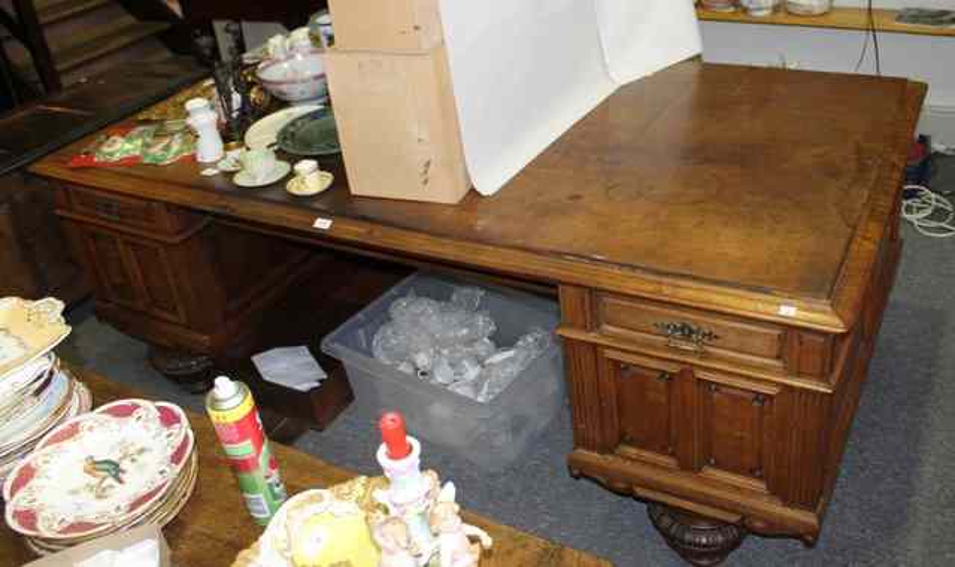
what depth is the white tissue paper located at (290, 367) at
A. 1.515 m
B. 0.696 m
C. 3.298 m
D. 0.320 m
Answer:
C. 3.298 m
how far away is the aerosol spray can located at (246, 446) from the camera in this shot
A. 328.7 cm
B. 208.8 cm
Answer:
B. 208.8 cm
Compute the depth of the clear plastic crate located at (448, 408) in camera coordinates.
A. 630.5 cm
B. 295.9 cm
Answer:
B. 295.9 cm
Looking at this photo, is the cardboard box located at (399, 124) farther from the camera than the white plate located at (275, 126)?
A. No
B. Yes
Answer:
A. No
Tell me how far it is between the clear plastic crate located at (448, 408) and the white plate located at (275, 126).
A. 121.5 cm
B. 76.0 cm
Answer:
B. 76.0 cm
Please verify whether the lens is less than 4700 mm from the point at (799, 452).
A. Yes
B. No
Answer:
A. Yes
